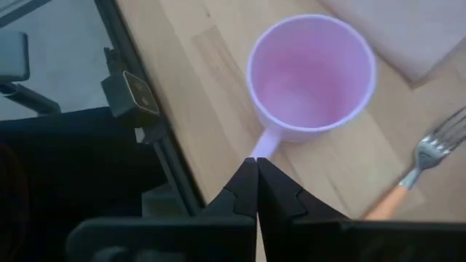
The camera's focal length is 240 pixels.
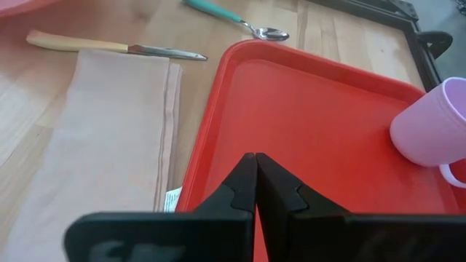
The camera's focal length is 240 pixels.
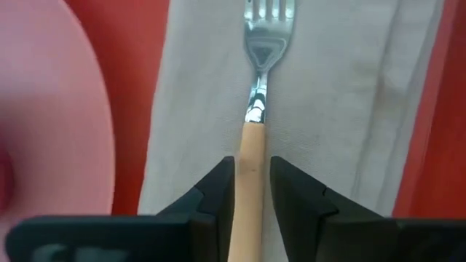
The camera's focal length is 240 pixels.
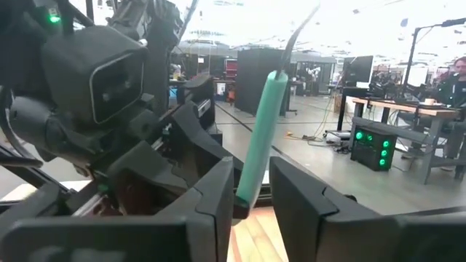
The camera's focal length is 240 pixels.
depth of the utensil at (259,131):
4.7 inches.
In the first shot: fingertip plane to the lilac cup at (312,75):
5.3 inches.
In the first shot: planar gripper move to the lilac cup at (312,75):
Right by 2.6 inches and up by 1.0 inches.
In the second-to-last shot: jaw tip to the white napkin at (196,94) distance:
1.8 inches.
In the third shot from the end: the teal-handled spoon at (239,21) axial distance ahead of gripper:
13.3 inches.
